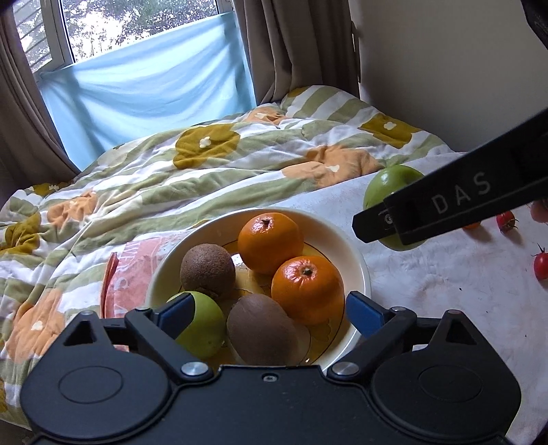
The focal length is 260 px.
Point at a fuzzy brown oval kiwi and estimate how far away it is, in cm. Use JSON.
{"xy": [262, 330], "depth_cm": 15.9}
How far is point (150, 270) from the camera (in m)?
0.29
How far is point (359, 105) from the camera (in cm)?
95.5
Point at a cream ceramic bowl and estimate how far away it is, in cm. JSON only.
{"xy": [356, 264], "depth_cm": 21.3}
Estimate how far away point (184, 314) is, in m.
0.13
